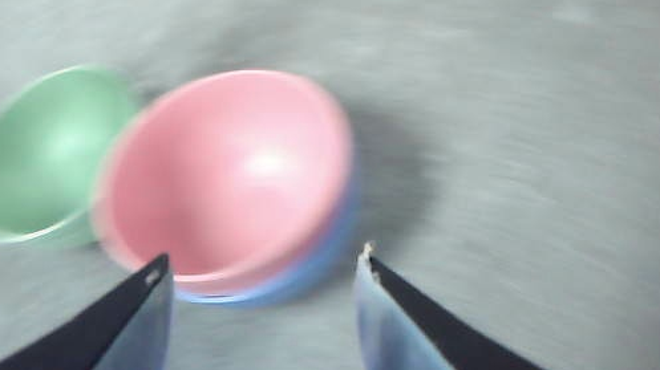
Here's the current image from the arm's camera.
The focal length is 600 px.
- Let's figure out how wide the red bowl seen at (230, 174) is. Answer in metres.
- About 0.147 m across.
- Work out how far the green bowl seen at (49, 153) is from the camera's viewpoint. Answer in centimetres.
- 50.1 cm.
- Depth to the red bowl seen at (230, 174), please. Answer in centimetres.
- It's 41.4 cm away.
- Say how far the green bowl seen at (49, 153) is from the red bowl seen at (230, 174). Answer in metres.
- Just about 0.179 m.
